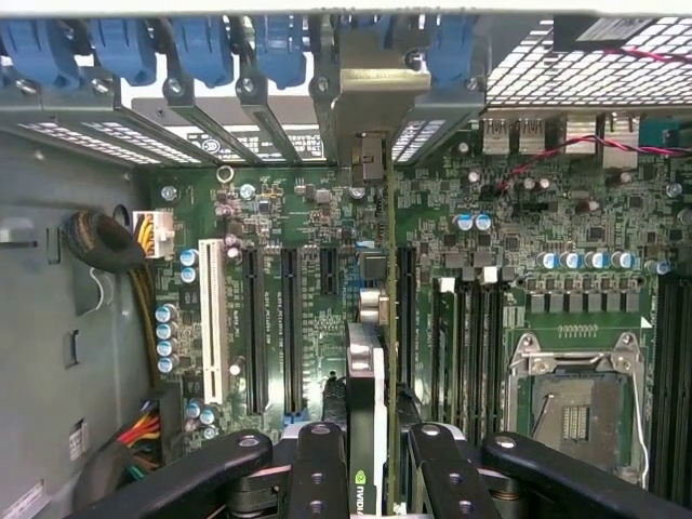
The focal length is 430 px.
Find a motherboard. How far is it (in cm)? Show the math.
Position in the image: (527, 281)
Edges: (158, 302), (655, 318)
Size in pixels = √((655 − 158)² + (318 − 302)²) = 497 px
Actual size ≈ 27.3 cm
Depth = focal length × actual size / size in pixels = 430 × 27.3 / 497 = 23.6 cm
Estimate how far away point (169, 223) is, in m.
0.221
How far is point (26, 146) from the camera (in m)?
0.148
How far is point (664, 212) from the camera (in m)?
0.228
